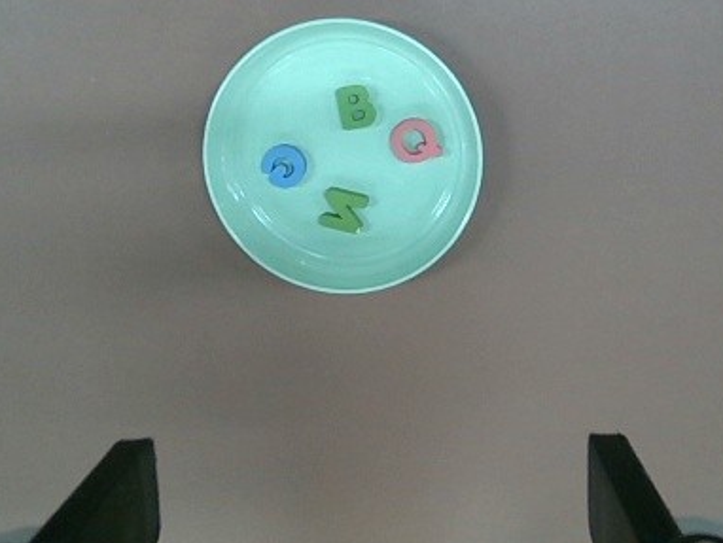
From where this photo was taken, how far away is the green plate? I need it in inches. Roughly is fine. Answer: 21
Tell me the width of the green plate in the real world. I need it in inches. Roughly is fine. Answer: 8
